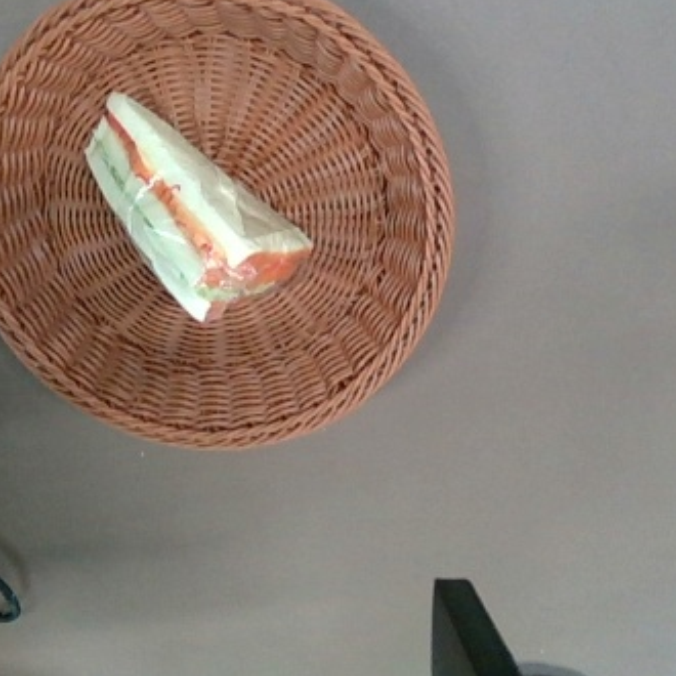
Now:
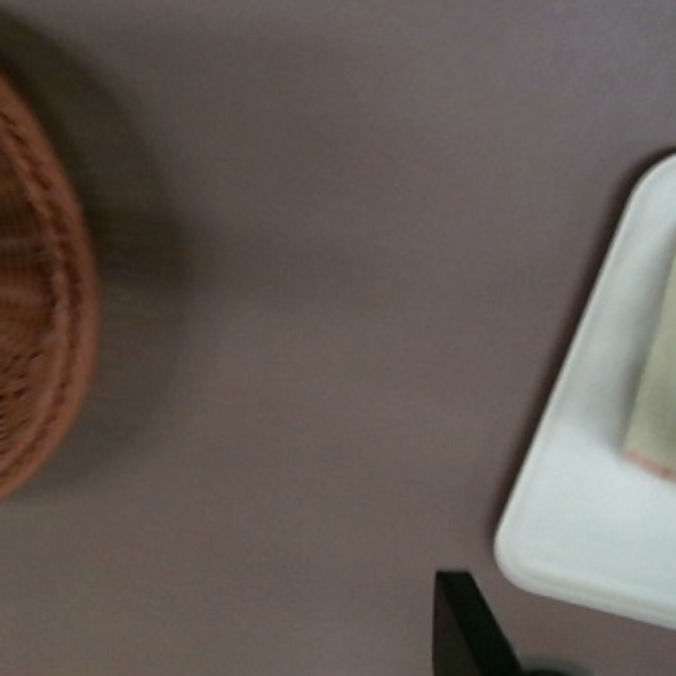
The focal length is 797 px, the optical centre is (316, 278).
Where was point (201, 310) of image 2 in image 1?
[503, 147]
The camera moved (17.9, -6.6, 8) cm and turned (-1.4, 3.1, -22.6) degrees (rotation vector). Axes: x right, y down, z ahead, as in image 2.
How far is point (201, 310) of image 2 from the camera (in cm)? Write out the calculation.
In image 1: (503, 147)
Lens distortion: small
Without the rotation = (503, 147) rotated by (1.4, -3.1, 22.6) degrees = (499, 202)
Disparity in x = 499 - 201 = 298 px
Pixels from centre = 499 - 316 = 183 px
Depth = (focal length × move right - pixels from centre × move ahead) / disparity = (797 × 17.9 - 183 × 8) / 298 = (14266.3 - 1464) / 298 = 12802.3 / 298 = 43.0 cm
